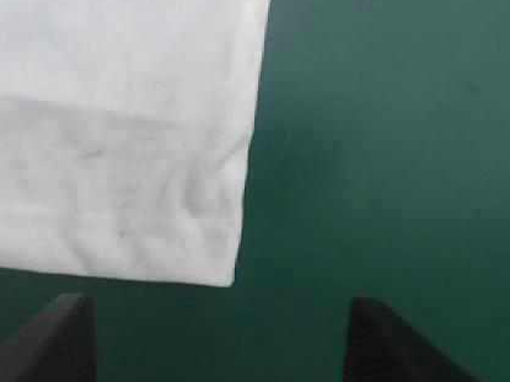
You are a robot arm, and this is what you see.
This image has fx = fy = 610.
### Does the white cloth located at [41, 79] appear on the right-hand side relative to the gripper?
no

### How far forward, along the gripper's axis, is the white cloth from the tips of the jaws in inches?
2.9in

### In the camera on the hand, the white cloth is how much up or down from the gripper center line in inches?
up by 1.5in

